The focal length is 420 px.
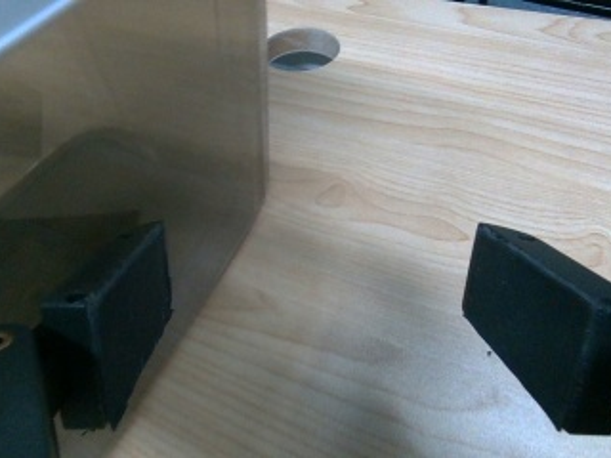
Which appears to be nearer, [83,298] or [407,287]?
[83,298]

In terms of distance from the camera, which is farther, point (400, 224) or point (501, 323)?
point (400, 224)

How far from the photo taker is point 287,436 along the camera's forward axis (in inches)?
5.11

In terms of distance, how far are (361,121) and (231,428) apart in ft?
0.513

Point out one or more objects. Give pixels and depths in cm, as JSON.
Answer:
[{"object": "box wall", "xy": [109, 144], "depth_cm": 9.5}]

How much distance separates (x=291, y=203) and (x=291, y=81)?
0.092 m

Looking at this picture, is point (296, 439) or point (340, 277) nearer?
point (296, 439)

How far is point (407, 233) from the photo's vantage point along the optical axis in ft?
0.570

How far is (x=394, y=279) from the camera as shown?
0.161 meters

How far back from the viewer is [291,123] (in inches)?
8.59

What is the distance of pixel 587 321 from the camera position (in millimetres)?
70

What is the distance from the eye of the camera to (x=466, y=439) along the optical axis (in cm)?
12.8

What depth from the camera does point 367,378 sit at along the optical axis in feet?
0.459

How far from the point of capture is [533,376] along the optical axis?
8.2 centimetres

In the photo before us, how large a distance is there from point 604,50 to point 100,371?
0.967ft

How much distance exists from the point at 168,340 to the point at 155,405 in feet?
0.072

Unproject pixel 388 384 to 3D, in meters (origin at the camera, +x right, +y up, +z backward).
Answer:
(0.027, -0.051, -0.139)

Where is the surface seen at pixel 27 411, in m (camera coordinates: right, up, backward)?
(-0.034, -0.023, -0.049)
